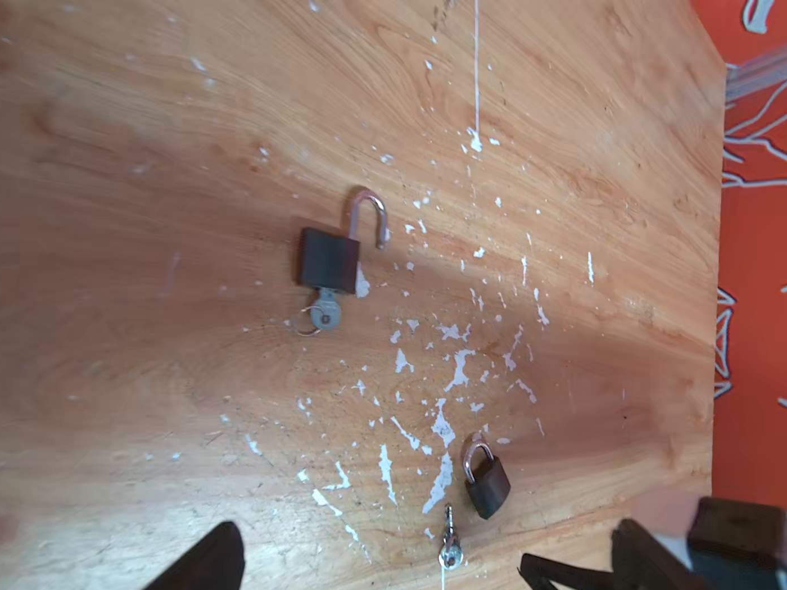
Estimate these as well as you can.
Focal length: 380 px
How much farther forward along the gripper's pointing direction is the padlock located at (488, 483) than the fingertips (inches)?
Approx. 5.2 in
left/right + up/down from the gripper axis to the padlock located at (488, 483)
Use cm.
Right by 4.9 cm, then down by 12.9 cm
